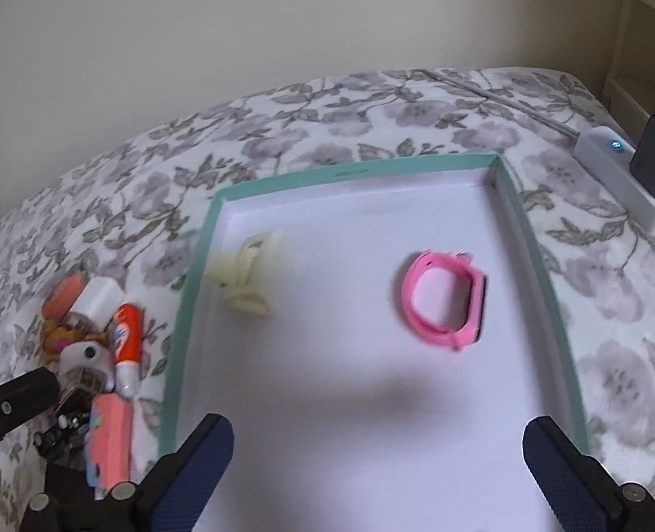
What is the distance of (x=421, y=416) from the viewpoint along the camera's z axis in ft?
0.564

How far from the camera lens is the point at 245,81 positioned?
17.79 inches

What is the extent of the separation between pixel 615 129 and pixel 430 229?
297mm

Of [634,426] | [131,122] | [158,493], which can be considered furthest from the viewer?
[131,122]

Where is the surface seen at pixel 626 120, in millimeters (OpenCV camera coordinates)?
(411, -234, 336)

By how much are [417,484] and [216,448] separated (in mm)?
115

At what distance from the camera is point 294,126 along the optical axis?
371 mm

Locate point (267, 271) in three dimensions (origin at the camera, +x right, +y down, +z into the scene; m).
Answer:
(-0.038, 0.003, 0.218)

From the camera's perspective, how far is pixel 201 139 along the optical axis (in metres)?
0.413

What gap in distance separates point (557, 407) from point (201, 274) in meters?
0.249

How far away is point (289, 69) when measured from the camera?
43.9 cm

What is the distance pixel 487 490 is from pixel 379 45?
1.632ft

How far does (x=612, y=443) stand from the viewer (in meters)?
0.131

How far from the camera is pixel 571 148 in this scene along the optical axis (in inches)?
10.68

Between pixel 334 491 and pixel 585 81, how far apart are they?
618 mm

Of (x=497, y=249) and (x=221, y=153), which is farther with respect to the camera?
(x=221, y=153)

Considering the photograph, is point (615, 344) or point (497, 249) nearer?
point (615, 344)

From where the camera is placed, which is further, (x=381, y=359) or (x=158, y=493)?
(x=381, y=359)

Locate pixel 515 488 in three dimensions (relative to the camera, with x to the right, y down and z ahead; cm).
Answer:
(9.5, 11.4, 13.5)

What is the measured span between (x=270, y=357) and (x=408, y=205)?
5.90 inches

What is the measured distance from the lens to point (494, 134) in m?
0.299

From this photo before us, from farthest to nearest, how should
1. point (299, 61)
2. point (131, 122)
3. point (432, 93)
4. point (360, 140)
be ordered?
1. point (131, 122)
2. point (299, 61)
3. point (432, 93)
4. point (360, 140)

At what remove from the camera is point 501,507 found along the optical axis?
0.131 metres
